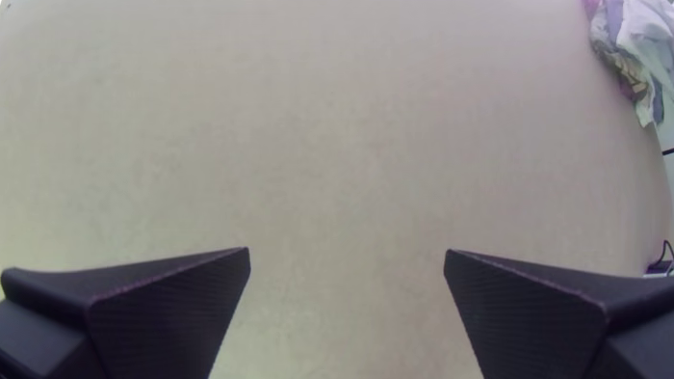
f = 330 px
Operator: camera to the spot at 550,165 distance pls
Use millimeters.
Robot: Roughly 365 millimeters from the viewpoint.
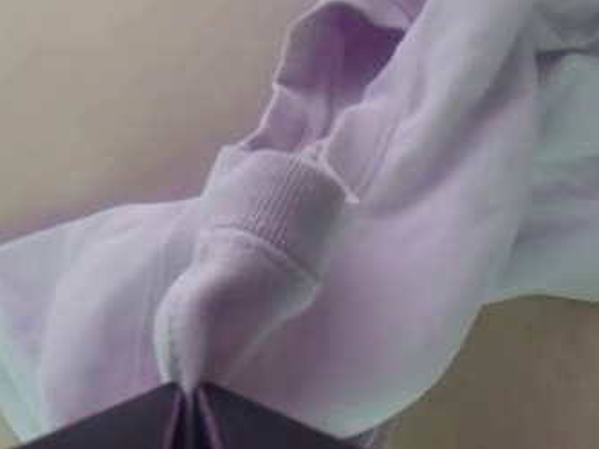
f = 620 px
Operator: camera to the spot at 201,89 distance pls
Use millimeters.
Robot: Roughly 302 millimeters from the viewpoint.
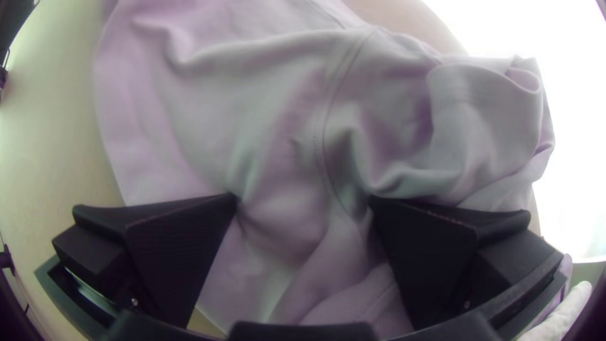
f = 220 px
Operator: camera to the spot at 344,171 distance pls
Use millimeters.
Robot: Roughly 107 millimeters from the viewpoint.
